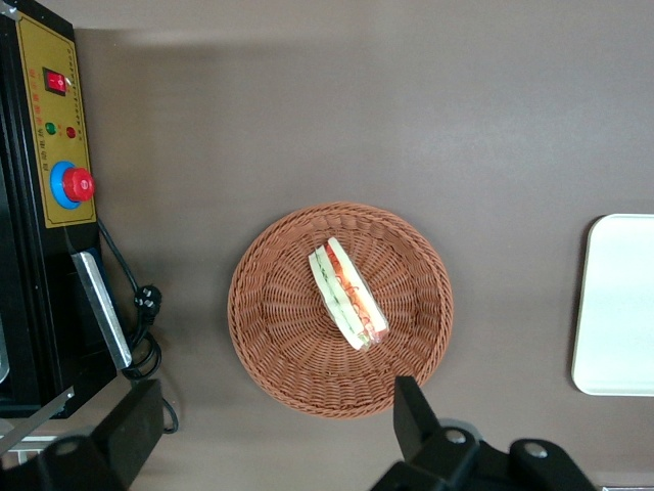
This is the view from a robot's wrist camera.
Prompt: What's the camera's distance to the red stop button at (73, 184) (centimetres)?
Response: The red stop button at (73, 184) lies at roughly 47.8 cm from the camera.

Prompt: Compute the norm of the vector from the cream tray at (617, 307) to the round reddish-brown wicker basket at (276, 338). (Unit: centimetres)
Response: The direct distance between the cream tray at (617, 307) and the round reddish-brown wicker basket at (276, 338) works out to 48.8 cm.

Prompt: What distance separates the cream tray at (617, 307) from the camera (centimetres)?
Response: The cream tray at (617, 307) is at a depth of 56.1 cm.

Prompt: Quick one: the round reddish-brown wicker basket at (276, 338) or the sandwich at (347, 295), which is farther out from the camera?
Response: In terms of distance to the camera, between the sandwich at (347, 295) and the round reddish-brown wicker basket at (276, 338) the larger belongs to the round reddish-brown wicker basket.

